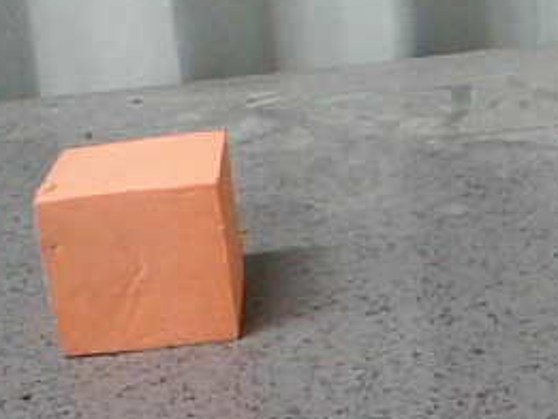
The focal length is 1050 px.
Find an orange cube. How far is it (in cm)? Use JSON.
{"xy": [142, 244], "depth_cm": 35.4}
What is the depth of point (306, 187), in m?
0.514
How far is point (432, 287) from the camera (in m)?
0.394
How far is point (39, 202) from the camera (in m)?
0.348
